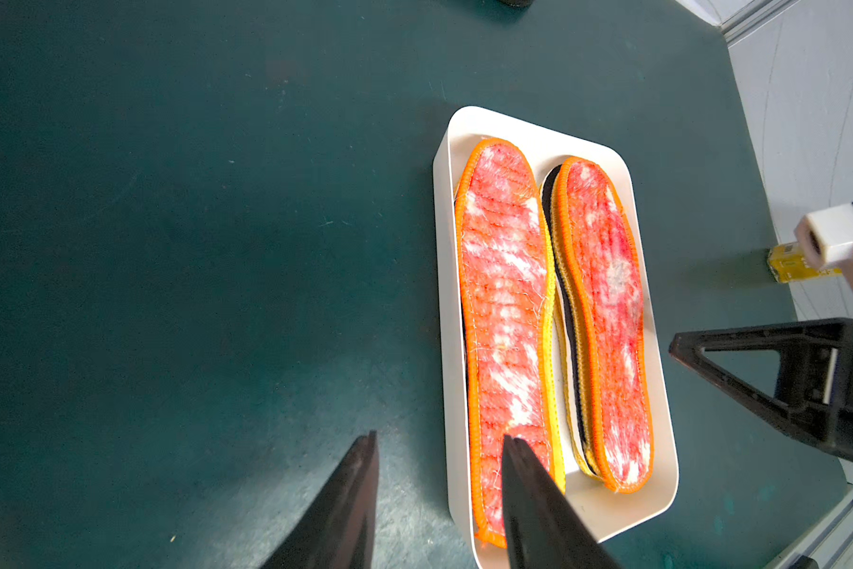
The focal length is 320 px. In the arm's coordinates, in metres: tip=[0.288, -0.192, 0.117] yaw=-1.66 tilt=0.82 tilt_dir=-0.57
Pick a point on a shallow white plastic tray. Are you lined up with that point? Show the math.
Shallow white plastic tray: pixel (610, 512)
Spot straight below the gripper: (363, 409)
Error right in the image ≈ 0.172 m
Error up in the image ≈ -0.074 m
Image right, in the arm's axes = (cos(yaw), sin(yaw)) = (cos(-1.66), sin(-1.66)) = (-0.089, -0.996)
Image up, in the arm's axes = (-sin(yaw), cos(yaw)) = (0.996, -0.089)
Move = error right · image right + error up · image up = 0.172 · (-0.089, -0.996) + (-0.074) · (0.996, -0.089) = (-0.089, -0.165) m
Goal = tip + move = (0.288, -0.192) + (-0.089, -0.165) = (0.199, -0.357) m
Length of the move = √((-0.089)² + (-0.165)²) = 0.187 m
Lined up (within 0.02 m)? 0.187 ≥ 0.02, so no
